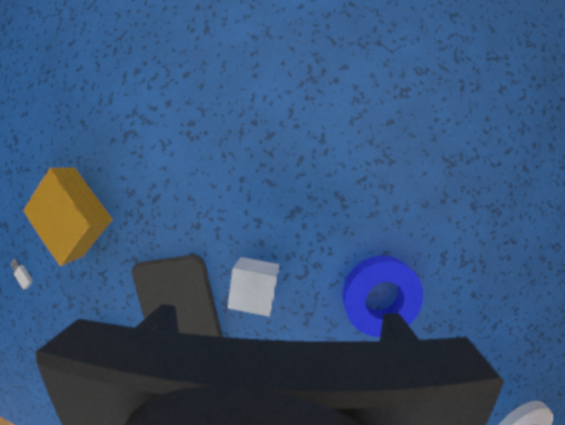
Q: Which way to the cube at (252, 285) from the tool tip, left or right?
A: Left
Q: Is the roll of tape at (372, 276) sitting left or right of the fingertips?
A: Right
Q: What move do the gripper fingers need, in their own frame, to reach the block at (66, 214)?
A: 18.1 cm left; 3.8 cm up; 8.8 cm forward
Q: If the end effector wanted to touch the spot at pixel (97, 317), how should it shift along each of its own axes?
A: 19.3 cm left; 7.0 cm down; 12.3 cm forward
Q: Check the distance from my fingertips to the phone.
A: 15.3 cm
Q: The USB stick: still ahead of the fingertips after they advance 7 cm in the direction they face?
A: Yes
